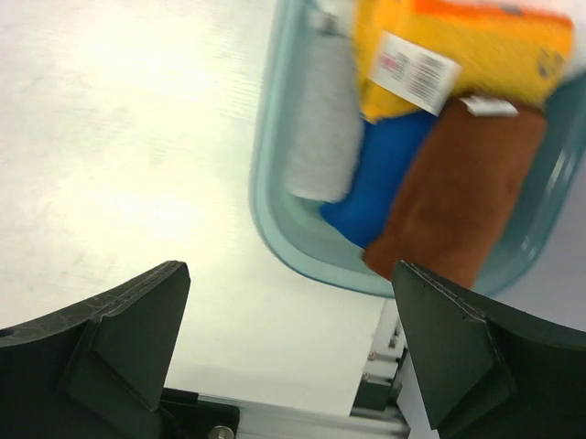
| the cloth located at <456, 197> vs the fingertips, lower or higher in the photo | Higher. |
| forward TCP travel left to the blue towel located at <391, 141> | 15 cm. |
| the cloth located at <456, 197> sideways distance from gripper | 12 cm to the right. |
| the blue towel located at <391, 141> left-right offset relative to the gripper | 8 cm to the right. |
